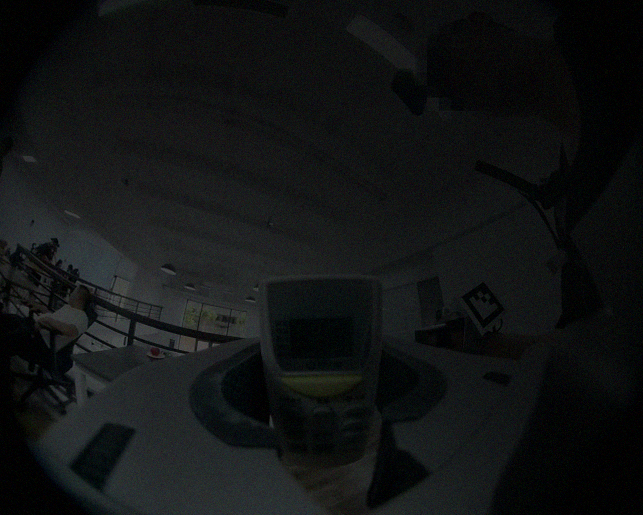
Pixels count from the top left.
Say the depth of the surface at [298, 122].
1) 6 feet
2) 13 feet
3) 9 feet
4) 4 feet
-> 1
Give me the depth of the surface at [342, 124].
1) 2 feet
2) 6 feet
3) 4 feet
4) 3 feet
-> 2
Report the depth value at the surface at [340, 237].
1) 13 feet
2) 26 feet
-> 1
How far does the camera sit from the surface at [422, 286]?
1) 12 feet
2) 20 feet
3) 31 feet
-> 1
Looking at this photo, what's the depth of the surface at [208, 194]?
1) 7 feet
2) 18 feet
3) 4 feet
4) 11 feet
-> 4
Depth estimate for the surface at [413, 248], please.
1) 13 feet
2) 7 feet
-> 2
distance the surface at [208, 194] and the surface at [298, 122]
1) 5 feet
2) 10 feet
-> 2
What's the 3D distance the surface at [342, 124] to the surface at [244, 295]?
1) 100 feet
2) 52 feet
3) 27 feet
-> 3
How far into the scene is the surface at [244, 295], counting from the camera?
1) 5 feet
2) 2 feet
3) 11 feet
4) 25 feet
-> 4
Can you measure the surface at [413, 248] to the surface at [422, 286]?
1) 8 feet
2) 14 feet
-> 1
